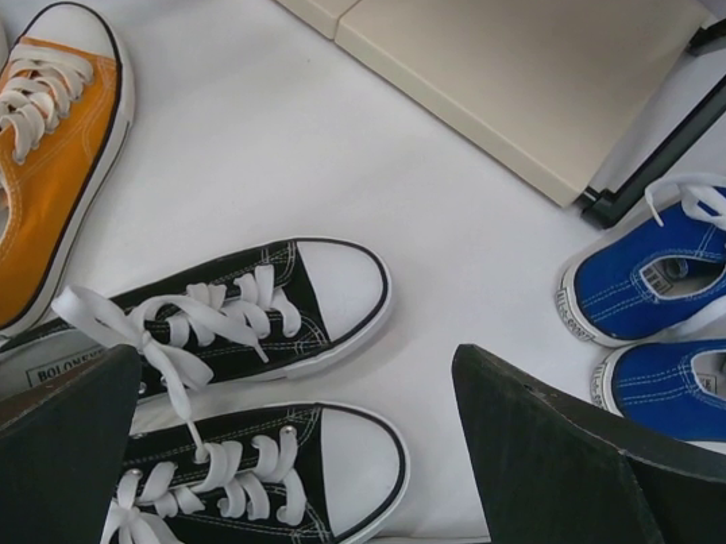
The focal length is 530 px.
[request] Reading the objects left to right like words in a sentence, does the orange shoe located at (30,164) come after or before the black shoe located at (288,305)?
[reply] before
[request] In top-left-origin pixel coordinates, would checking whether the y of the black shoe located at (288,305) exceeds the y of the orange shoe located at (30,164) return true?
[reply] yes
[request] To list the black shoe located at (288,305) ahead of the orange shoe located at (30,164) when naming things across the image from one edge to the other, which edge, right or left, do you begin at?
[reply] right
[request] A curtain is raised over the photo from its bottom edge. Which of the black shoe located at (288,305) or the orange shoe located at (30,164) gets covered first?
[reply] the black shoe
